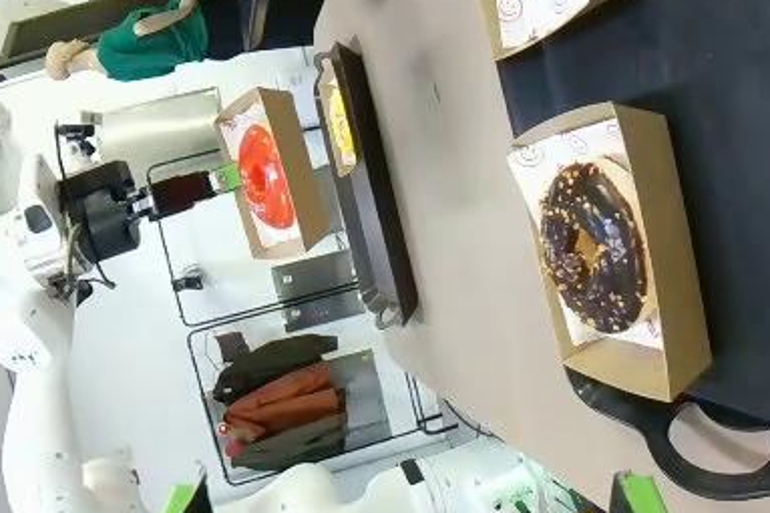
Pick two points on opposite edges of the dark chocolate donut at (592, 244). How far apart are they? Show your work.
True size ≈ 9.0 cm
Edges: (557, 177), (631, 325)
Size in the image = √((631 − 557)² + (325 − 177)²) = 165 px
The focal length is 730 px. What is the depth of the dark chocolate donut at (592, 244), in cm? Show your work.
Depth = focal length × true size ÷ size in the image = 730 × 9.0 ÷ 165 = 39.8 cm
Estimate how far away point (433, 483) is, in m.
1.080
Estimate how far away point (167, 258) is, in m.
4.172
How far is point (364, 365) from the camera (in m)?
4.439
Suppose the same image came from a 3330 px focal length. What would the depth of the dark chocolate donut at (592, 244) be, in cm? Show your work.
Depth = focal length × true size ÷ size in the image = 3330 × 9.0 ÷ 165 = 181.6 cm
